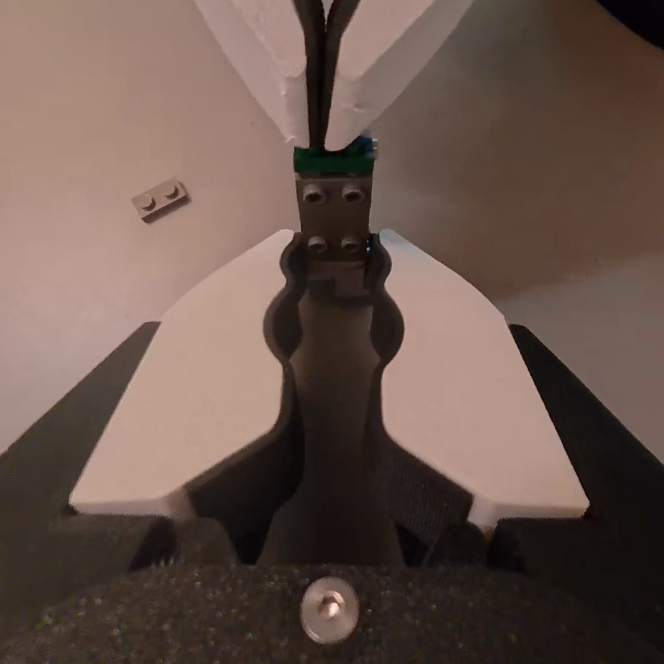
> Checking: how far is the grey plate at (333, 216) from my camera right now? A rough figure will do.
11 cm.
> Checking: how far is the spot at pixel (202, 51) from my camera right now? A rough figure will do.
17 cm.
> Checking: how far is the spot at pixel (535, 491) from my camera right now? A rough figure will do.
7 cm.
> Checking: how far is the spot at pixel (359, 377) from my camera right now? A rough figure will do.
15 cm.
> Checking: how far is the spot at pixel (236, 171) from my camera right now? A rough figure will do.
16 cm.
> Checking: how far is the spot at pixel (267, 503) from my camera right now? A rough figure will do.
8 cm.
